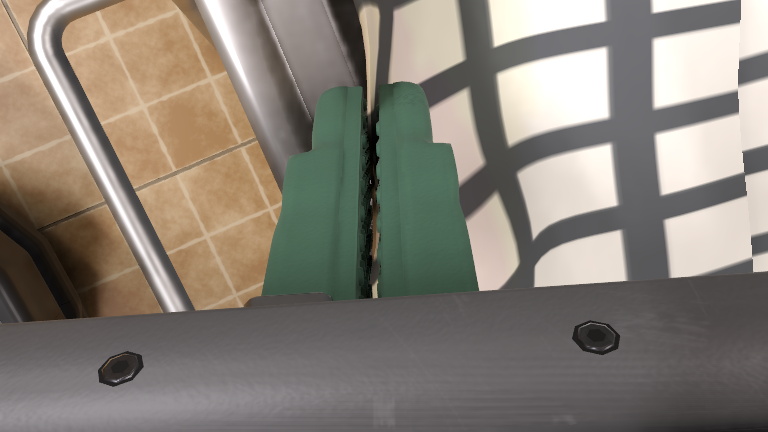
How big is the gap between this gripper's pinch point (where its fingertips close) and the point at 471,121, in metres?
0.054

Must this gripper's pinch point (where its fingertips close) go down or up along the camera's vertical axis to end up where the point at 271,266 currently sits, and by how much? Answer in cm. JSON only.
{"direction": "down", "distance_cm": 3.0}

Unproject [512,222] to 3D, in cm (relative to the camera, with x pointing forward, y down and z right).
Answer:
(20.8, 0.2, 3.9)

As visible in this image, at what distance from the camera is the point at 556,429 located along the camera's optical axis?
0.208 feet

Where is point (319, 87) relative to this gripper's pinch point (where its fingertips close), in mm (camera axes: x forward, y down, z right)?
(50, -18, -18)

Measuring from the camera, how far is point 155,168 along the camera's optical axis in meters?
1.072

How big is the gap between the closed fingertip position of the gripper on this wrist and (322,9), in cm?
6.4

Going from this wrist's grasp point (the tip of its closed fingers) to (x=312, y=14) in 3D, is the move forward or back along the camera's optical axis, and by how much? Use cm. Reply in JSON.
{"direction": "forward", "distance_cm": 4.6}

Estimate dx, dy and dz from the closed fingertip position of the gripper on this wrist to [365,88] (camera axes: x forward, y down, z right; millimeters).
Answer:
(53, -18, -4)

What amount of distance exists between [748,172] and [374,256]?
0.561 feet

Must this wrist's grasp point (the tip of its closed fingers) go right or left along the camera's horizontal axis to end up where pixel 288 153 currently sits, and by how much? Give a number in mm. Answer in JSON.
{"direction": "left", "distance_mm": 27}

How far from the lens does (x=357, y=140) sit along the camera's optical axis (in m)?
0.136

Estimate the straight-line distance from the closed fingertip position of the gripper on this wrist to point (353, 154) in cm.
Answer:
3.3

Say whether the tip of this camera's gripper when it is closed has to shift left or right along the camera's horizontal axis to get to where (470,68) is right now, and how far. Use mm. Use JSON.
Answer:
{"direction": "right", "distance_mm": 29}

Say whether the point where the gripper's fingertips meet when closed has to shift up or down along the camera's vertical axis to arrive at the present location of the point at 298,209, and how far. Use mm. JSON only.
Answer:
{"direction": "down", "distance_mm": 21}

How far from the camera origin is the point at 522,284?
212 mm

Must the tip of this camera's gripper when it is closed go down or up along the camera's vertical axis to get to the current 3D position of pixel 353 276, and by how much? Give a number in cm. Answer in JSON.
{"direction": "down", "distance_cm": 3.1}

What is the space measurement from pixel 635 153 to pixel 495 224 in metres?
0.073

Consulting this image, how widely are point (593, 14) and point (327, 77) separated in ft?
0.301

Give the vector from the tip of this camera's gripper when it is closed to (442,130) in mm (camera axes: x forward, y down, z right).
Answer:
(34, -2, 19)
